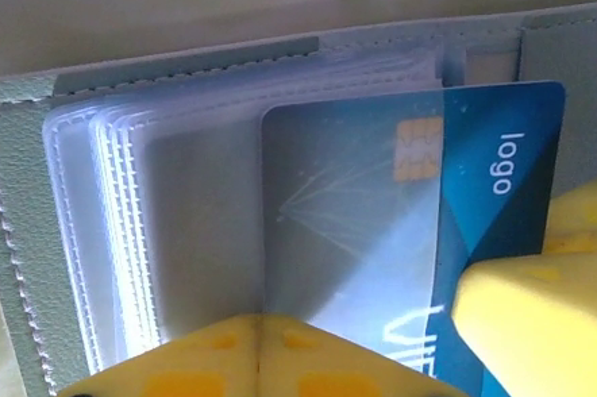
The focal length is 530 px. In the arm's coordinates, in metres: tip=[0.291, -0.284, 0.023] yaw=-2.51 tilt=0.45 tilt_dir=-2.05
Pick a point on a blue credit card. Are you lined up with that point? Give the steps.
Blue credit card: pixel (496, 177)
Where the gripper would land: (258, 309)
Error right in the image ~ 0.042 m
Error up in the image ~ 0.023 m
Image right, in the arm's axes = (cos(yaw), sin(yaw)) = (cos(-2.51), sin(-2.51)) = (-0.807, -0.590)
Image up, in the arm's axes = (-sin(yaw), cos(yaw)) = (0.590, -0.807)
Move = error right * image right + error up * image up = 0.042 * (-0.807, -0.590) + 0.023 * (0.590, -0.807) = (-0.020, -0.043) m
Goal = tip + move = (0.291, -0.284) + (-0.020, -0.043) = (0.271, -0.327) m
Distance to move = sqrt((-0.020)**2 + (-0.043)**2) = 0.047 m
Lined up (within 0.02 m)? 0.047 >= 0.02, so no
